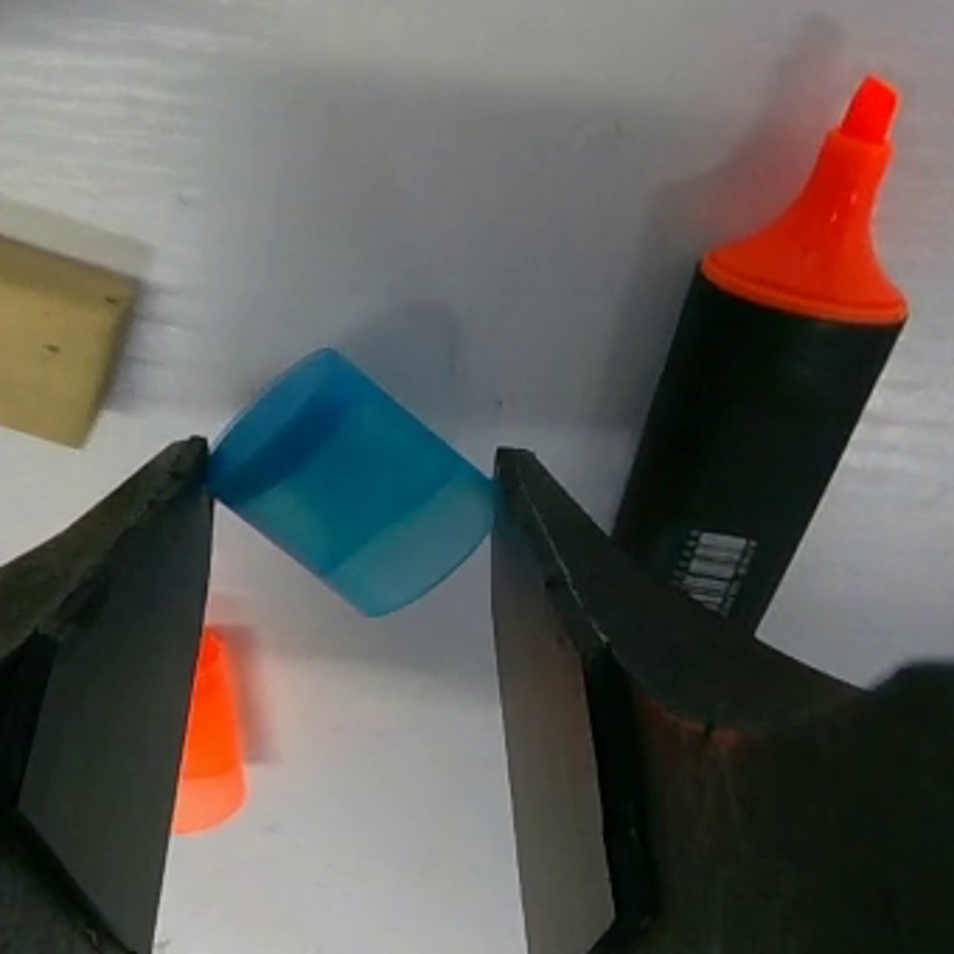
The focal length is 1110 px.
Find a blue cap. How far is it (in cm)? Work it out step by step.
Position in the image: (326, 467)
Endpoints: (255, 405), (450, 570)
Size in the image = √((450 − 255)² + (570 − 405)²) = 255 px
Actual size ≈ 3.5 cm
Distance = focal length × actual size ÷ size in the image = 1110 × 3.5 ÷ 255 = 15.2 cm
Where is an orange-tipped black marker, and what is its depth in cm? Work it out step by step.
Position in the image: (795, 315)
Endpoints: (688, 295), (874, 382)
Size in the image = √((874 − 688)² + (382 − 295)²) = 205 px
Actual size ≈ 2.7 cm
Distance = focal length × actual size ÷ size in the image = 1110 × 2.7 ÷ 205 = 14.6 cm
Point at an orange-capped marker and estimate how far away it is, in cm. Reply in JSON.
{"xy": [214, 789], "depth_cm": 17.9}
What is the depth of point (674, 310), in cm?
15.3
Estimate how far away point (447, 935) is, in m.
0.209
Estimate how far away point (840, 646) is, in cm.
17.8
